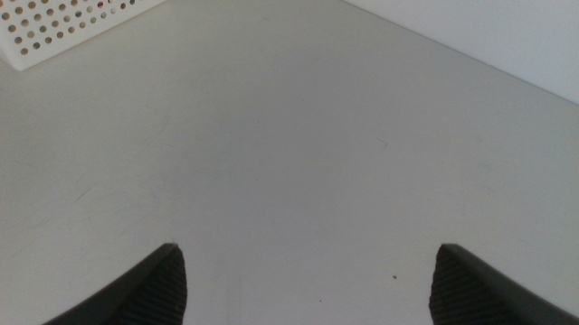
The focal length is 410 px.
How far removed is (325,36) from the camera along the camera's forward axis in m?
0.585

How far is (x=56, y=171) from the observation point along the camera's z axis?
1.409ft

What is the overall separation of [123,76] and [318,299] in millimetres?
375

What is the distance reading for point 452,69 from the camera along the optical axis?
540 mm

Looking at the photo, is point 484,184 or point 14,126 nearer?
point 484,184

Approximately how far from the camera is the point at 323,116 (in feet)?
1.588

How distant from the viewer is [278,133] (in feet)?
1.533

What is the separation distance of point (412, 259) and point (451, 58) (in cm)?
31.2

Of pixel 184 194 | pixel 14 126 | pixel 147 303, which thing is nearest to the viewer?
pixel 147 303

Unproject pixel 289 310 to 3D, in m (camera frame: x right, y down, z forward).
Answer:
(0.000, 0.123, 0.341)

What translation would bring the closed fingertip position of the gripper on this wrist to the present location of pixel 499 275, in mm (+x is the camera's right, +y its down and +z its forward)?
(43, -5, -22)

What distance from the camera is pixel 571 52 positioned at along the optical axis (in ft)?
1.528

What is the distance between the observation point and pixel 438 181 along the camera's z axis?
42.5 centimetres

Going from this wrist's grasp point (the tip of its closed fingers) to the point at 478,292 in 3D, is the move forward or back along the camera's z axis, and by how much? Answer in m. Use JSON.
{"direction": "back", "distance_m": 0.025}

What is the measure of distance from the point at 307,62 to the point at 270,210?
236mm

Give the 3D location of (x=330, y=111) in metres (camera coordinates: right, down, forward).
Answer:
(0.049, -0.061, 0.490)

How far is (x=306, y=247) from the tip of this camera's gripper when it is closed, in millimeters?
263

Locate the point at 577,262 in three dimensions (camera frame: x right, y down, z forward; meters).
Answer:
(0.259, 0.090, 0.368)

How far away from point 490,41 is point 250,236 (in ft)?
1.286

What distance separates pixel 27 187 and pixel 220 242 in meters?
0.210

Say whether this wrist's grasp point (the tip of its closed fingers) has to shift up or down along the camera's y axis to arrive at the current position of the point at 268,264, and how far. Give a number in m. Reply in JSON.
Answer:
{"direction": "down", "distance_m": 0.061}

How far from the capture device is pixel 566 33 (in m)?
0.457

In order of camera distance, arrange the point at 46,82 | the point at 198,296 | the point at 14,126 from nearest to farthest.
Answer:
1. the point at 198,296
2. the point at 14,126
3. the point at 46,82

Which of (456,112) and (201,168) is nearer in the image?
(201,168)

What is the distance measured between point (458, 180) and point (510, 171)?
59mm

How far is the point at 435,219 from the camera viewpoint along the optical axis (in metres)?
0.396
